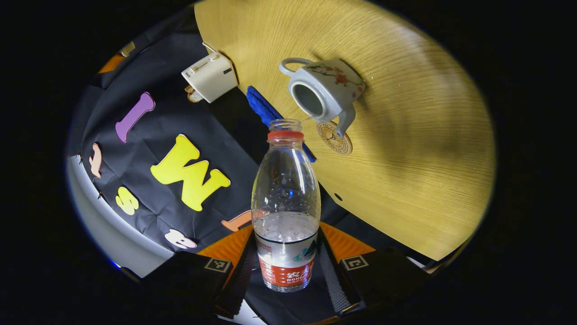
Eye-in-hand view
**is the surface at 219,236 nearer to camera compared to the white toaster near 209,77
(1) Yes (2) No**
(2)

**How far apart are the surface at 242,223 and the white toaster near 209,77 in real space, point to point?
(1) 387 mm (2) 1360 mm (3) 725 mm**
(3)

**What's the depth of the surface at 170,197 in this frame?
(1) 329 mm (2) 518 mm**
(2)

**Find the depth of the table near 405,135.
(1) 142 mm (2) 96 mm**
(1)

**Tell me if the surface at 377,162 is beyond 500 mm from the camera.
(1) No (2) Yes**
(1)

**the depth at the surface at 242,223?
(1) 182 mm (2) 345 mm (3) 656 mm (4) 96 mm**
(3)

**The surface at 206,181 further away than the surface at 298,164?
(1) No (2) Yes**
(2)

